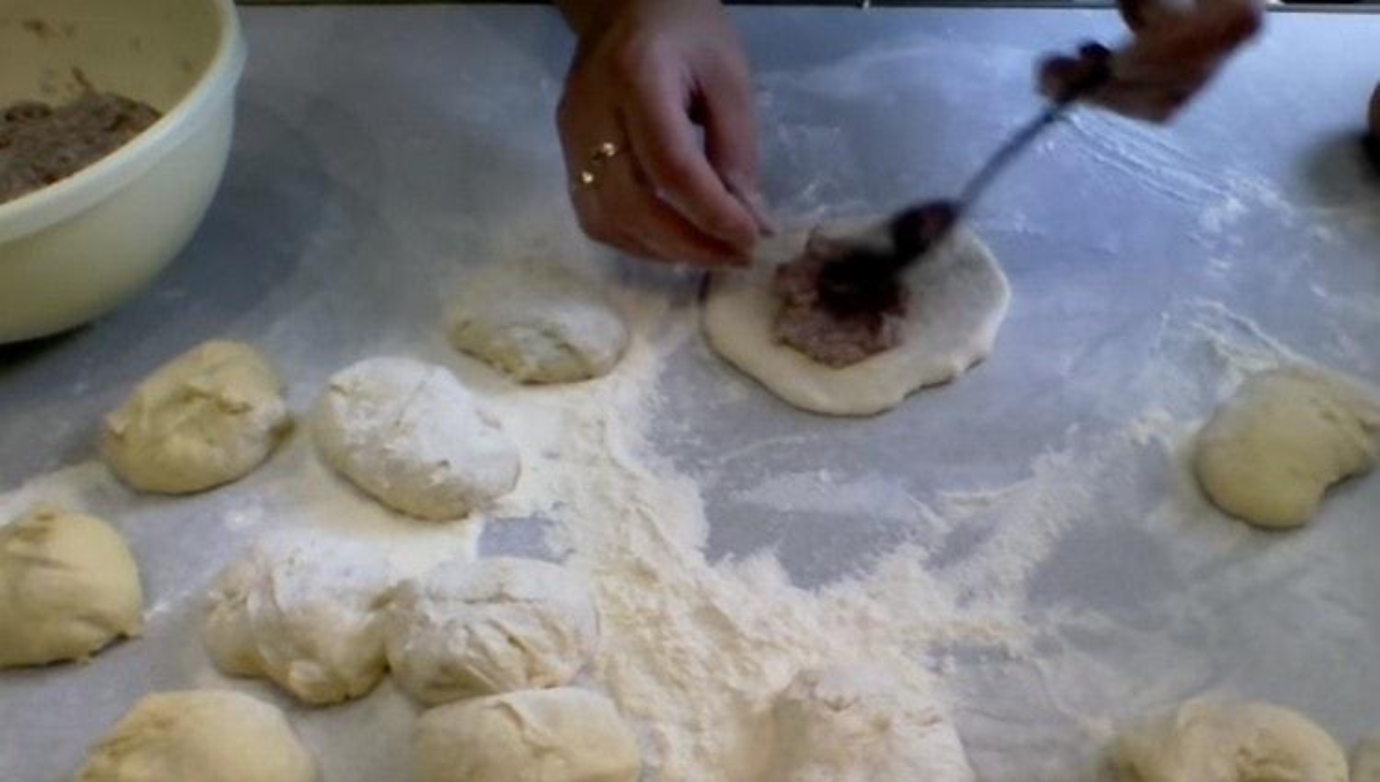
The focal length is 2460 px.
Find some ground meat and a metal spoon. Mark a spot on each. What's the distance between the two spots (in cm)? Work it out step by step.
Ground meat: at (832, 322), depth ≈ 109.8 cm
Metal spoon: at (937, 218), depth ≈ 111.6 cm
Offset in the image plane ≈ 6.8 cm
Depth offset = 111.6 - 109.8 = 1.8 cm
Straight-line distance = √(offset in the image plane² + depth offset²) = √(6.8² + 1.8²) = 7.0 cm
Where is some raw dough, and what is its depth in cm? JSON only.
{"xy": [889, 374], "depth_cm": 109.0}
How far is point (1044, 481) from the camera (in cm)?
106.0
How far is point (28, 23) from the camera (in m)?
1.178
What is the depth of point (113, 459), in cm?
105.2
